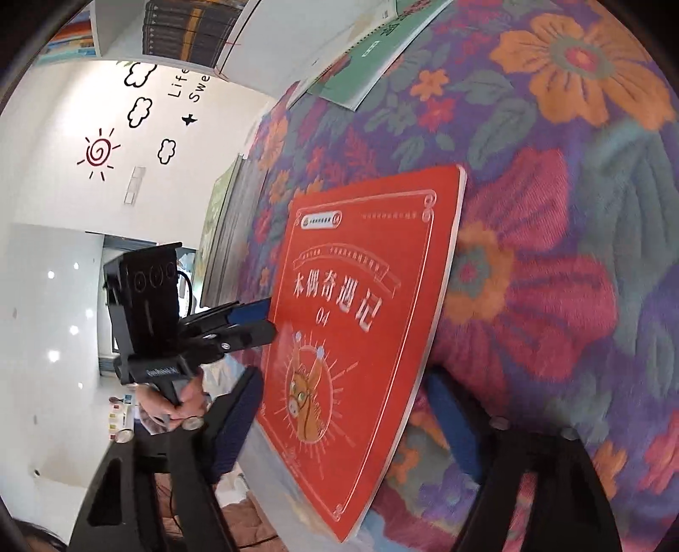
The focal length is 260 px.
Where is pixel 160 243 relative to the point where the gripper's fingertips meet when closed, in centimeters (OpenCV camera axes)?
(-115.5, -40.2, 121.4)

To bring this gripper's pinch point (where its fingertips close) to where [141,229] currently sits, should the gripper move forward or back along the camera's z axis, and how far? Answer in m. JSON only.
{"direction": "forward", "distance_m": 1.109}

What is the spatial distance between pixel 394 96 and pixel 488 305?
5.31 inches

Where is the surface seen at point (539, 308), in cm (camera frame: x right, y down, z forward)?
(6.0, 0.2, 6.3)

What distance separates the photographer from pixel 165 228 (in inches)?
52.43

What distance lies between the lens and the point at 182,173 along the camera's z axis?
128.1 centimetres

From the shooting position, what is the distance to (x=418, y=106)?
0.106 metres

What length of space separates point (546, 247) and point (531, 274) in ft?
0.033

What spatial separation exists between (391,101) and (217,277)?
11.64 inches

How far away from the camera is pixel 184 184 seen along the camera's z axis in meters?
1.314

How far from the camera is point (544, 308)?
2.41 inches

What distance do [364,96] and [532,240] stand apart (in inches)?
6.14

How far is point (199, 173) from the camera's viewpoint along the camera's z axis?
134.1 cm

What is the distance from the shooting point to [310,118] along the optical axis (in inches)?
8.78

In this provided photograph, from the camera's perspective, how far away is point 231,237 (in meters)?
0.322

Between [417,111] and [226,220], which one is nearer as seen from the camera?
[417,111]

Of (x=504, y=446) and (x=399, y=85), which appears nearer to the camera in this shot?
(x=504, y=446)

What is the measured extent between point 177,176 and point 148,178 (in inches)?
7.78

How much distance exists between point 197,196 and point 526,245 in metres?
1.756

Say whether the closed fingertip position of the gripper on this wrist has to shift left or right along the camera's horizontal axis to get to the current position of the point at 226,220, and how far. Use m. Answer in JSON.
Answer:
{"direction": "left", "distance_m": 0.154}

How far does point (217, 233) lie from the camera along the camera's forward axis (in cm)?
30.8

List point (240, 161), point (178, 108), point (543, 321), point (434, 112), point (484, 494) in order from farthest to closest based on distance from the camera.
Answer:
point (178, 108), point (240, 161), point (434, 112), point (543, 321), point (484, 494)

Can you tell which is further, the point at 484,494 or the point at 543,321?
the point at 543,321

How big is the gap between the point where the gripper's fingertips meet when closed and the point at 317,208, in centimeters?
11.8

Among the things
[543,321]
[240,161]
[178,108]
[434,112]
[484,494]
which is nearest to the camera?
[484,494]

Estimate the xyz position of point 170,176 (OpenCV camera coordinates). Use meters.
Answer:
(-1.072, -0.778, 1.246)

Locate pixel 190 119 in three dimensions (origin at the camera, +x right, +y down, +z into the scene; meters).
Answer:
(-0.993, -1.191, 1.187)
